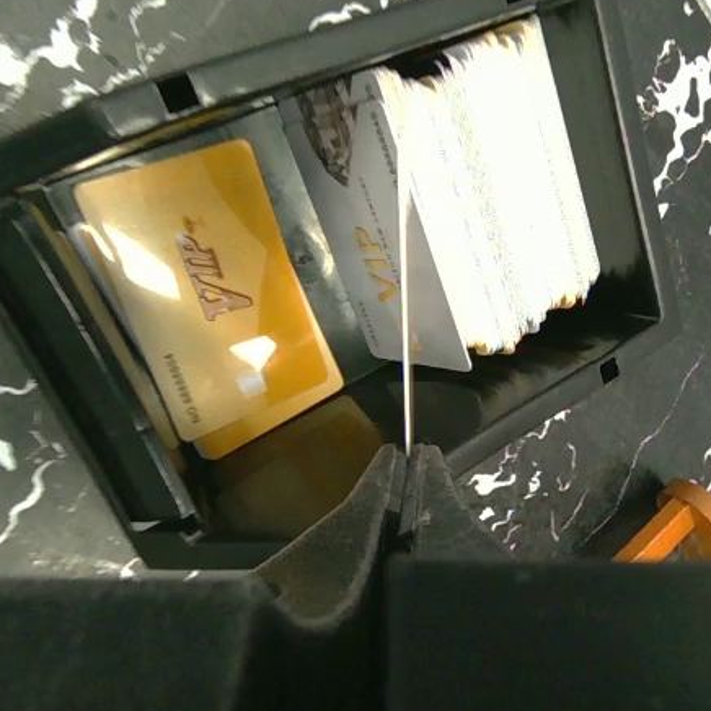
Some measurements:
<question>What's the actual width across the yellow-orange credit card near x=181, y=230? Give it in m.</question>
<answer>Around 0.054 meters.</answer>
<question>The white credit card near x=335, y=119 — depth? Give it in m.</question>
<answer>Around 0.208 meters.</answer>
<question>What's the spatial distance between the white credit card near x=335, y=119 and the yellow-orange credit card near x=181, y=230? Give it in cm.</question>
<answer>Around 5.8 centimeters.</answer>
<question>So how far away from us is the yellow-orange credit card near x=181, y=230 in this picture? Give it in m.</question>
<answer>Around 0.217 meters.</answer>
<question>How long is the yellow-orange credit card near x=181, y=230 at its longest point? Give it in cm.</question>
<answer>Around 9.2 centimeters.</answer>
